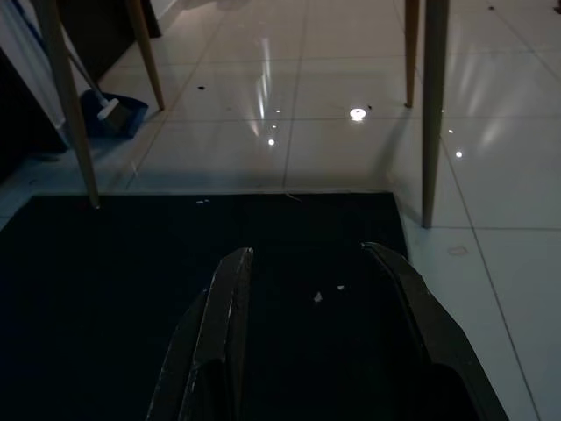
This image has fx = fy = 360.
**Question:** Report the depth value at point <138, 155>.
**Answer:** 137.2 centimeters

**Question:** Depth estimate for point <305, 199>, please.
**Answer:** 113.3 centimeters

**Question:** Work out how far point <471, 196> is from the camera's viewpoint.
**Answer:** 108.5 centimeters

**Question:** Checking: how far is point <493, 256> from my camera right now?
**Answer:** 93.7 centimeters

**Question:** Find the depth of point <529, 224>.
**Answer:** 99.7 centimeters

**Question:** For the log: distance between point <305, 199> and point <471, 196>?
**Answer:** 50.2 centimeters

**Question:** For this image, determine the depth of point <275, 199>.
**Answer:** 114.4 centimeters

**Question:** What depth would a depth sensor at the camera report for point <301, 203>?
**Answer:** 112.2 centimeters

